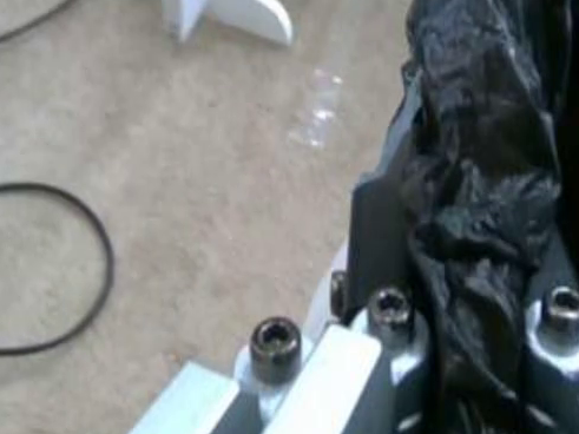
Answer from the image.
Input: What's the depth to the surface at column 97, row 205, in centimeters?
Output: The depth is 73.5 cm.
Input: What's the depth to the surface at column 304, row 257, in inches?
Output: I'd say 28.6 in.
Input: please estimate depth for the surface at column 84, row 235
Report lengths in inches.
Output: Estimated at 28.0 in.
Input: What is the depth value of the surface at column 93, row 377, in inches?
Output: The depth is 24.3 in.
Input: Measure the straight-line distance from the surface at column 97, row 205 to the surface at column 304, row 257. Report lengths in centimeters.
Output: Roughly 25.1 cm.
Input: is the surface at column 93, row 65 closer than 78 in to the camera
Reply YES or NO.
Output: YES.
